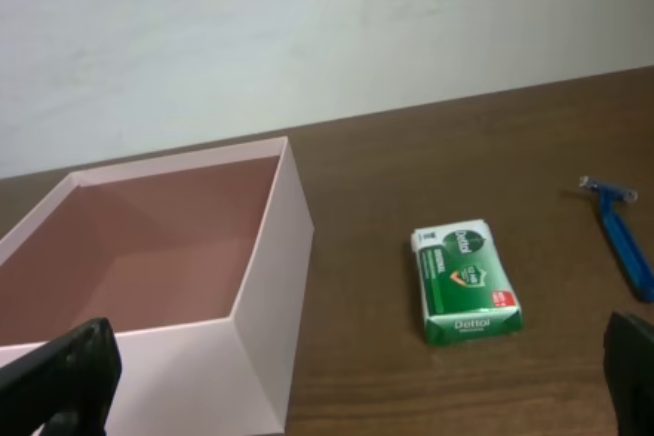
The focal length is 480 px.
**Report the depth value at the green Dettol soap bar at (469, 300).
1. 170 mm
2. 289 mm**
2. 289 mm

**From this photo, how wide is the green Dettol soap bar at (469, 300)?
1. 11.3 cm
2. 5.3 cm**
2. 5.3 cm

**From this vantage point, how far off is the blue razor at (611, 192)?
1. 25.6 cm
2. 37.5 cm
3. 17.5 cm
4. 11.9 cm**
2. 37.5 cm

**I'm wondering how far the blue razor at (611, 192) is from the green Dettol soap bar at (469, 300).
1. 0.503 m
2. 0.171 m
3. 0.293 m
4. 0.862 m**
2. 0.171 m

